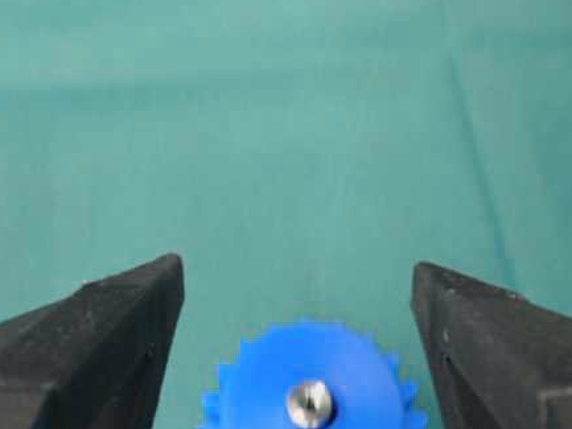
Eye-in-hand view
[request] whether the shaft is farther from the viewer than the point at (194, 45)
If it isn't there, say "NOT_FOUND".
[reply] Nope
